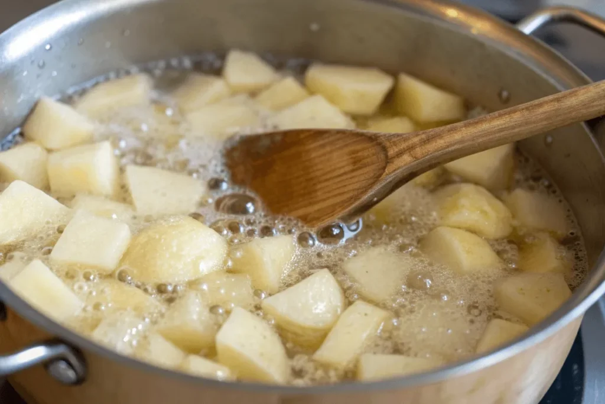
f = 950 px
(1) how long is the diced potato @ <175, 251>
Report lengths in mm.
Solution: 40 millimetres end to end.
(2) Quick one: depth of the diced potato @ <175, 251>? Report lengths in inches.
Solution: Depth: 14.0 inches.
